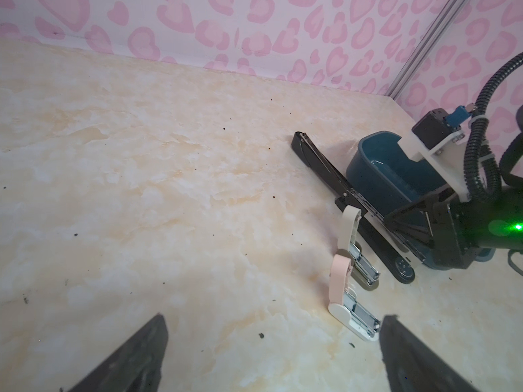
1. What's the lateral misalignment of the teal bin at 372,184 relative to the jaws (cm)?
right: 16.7
